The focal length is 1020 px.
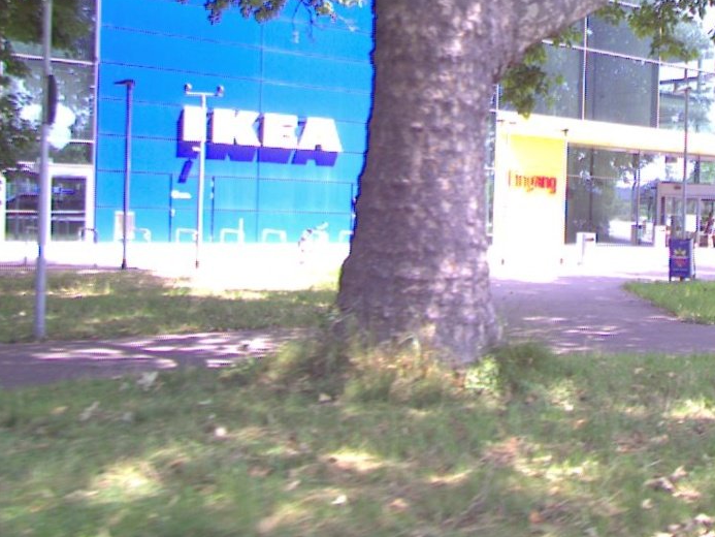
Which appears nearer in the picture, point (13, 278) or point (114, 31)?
point (13, 278)

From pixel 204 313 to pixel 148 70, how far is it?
1821 centimetres

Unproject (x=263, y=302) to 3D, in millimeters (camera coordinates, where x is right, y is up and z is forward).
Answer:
(-1479, -513, 16957)

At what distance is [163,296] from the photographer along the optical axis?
17.2 meters

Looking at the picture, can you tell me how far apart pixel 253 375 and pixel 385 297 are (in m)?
1.06

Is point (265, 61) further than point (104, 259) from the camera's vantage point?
Yes

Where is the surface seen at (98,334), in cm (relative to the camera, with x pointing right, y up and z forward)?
(-320, -78, 1342)

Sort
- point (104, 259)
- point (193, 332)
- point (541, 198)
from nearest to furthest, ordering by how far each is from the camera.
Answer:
point (193, 332)
point (104, 259)
point (541, 198)

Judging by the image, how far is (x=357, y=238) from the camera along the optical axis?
25.2 ft

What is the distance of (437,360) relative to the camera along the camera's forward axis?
7.17 meters

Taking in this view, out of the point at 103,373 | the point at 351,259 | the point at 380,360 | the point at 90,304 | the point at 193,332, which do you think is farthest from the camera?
the point at 90,304

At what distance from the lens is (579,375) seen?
24.8ft

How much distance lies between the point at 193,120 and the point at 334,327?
85.1 feet

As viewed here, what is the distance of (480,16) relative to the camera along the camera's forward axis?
746cm

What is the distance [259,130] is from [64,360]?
23919 millimetres

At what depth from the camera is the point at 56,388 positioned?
7.84 metres

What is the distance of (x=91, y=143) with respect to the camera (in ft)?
102

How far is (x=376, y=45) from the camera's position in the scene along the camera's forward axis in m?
7.70

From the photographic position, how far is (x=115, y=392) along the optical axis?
695cm

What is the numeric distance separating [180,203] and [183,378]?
25.7m

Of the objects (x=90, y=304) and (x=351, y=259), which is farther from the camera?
(x=90, y=304)

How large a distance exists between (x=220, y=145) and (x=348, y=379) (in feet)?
89.0

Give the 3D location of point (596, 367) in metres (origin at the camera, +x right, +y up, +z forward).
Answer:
(1.90, -0.75, 7.97)
